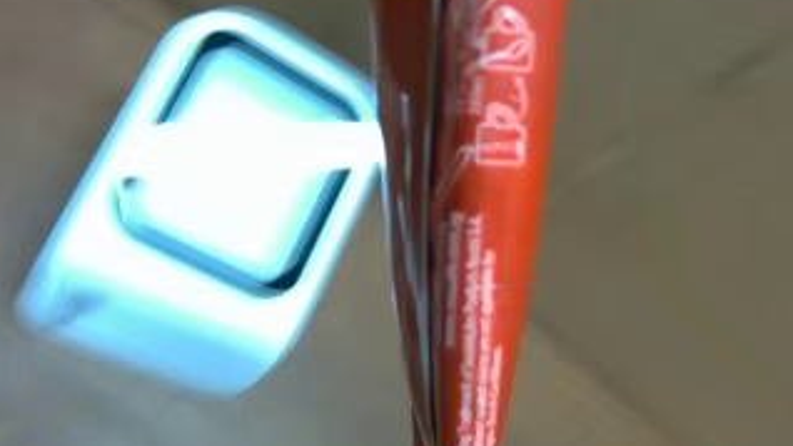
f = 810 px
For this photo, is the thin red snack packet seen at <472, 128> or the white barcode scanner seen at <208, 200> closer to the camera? the thin red snack packet
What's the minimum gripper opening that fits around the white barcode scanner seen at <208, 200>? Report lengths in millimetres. 92 millimetres
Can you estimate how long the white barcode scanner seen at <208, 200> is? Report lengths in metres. 0.146 metres
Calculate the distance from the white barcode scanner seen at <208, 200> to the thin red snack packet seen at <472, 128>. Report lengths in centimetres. 22.8 centimetres
